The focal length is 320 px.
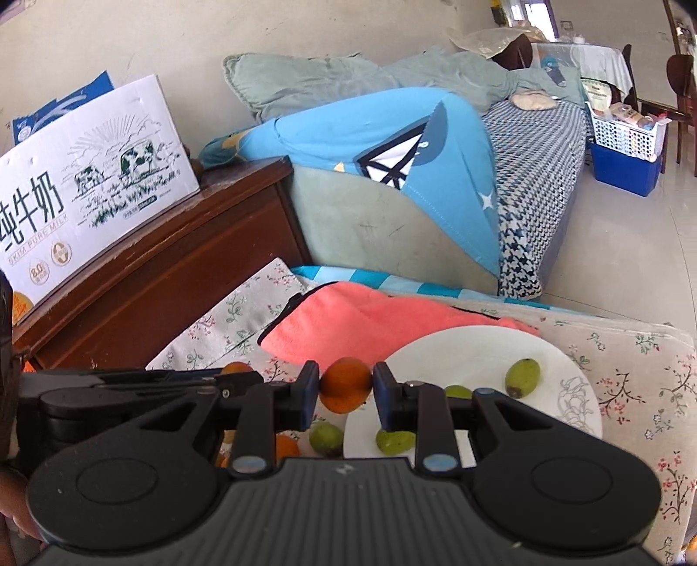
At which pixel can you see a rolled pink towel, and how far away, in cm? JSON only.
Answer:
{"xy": [374, 322], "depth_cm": 33.7}

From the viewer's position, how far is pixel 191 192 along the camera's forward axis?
43.0 cm

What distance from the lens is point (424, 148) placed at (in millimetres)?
312

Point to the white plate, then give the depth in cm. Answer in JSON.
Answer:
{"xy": [562, 365], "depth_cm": 22.9}

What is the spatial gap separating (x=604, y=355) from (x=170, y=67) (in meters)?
0.993

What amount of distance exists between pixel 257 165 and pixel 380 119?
0.755 feet

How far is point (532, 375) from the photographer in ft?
0.725

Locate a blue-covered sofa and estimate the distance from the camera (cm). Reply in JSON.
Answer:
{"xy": [392, 173], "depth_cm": 35.8}

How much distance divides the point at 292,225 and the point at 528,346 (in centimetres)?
40.4

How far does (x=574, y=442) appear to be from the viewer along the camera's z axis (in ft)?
0.176

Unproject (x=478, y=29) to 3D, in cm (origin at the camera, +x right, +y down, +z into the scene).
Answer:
(84.9, -165.6, 139.6)

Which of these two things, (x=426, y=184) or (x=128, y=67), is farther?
(x=128, y=67)

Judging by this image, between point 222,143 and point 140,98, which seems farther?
point 222,143

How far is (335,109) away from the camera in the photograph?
1.215 ft

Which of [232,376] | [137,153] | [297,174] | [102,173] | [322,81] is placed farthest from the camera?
[322,81]

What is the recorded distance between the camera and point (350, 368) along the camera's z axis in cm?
14.5

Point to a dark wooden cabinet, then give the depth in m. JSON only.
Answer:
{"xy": [165, 270], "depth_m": 0.379}

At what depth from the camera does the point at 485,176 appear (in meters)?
0.309

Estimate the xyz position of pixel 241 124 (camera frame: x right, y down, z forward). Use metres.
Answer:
(-0.271, -0.447, 0.746)

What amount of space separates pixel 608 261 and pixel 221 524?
1162 mm

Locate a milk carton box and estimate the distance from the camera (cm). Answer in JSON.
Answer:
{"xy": [91, 173], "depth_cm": 31.1}

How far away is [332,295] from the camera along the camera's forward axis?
38.0 centimetres
